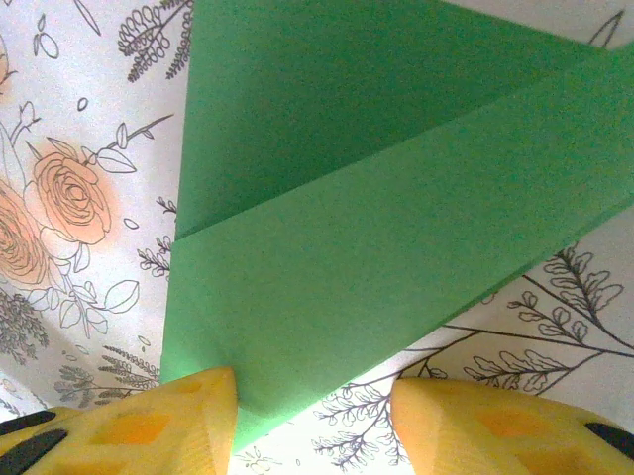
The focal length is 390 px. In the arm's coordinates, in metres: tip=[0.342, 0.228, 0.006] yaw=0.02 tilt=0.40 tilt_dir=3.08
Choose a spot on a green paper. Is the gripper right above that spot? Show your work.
Green paper: pixel (304, 289)
Spot straight below the gripper: (324, 384)
Error right in the image ≈ -0.003 m
Error up in the image ≈ 0.027 m
Image right, in the arm's axes = (cos(yaw), sin(yaw)) = (cos(0.02), sin(0.02)) = (1.000, 0.020)
Image up, in the arm's axes = (-sin(yaw), cos(yaw)) = (-0.020, 1.000)
Move = error right * image right + error up * image up = -0.003 * (1.000, 0.020) + 0.027 * (-0.020, 1.000) = (-0.004, 0.027) m
New position = tip + move = (0.342, 0.228) + (-0.004, 0.027) = (0.338, 0.255) m
Length of the move = sqrt((-0.004)^2 + 0.027^2) = 0.027 m
Lined up (within 0.02 m)? 0.027 >= 0.02, so no
